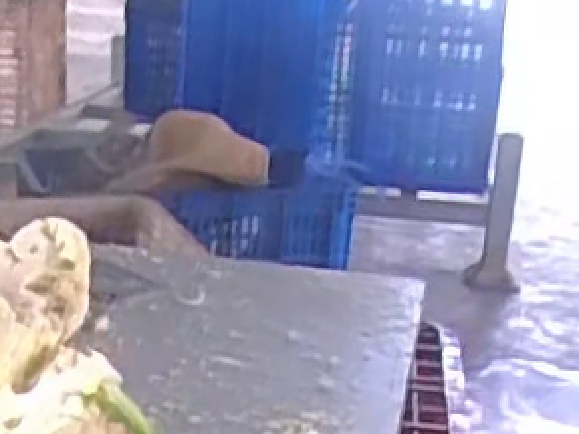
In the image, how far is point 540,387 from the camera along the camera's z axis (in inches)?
54.03

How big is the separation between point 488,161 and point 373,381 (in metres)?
1.91

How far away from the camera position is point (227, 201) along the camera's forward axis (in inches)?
63.95

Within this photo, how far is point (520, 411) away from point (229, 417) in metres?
0.64

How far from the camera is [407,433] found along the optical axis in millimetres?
885

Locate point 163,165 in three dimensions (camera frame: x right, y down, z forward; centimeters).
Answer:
(-18.3, -7.4, 160.3)

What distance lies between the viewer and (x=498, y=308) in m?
2.26

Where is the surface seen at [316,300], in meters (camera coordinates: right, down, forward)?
(0.026, 0.082, 1.087)

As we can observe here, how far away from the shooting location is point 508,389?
1.38 m

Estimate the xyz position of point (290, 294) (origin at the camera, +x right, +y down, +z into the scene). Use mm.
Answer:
(0, 78, 1107)

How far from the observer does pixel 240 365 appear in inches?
36.63

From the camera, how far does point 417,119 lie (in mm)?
2459

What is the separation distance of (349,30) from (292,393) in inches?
53.53

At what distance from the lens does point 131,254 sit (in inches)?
47.23

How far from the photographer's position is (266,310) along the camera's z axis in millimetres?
1061

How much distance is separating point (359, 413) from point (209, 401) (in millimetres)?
118
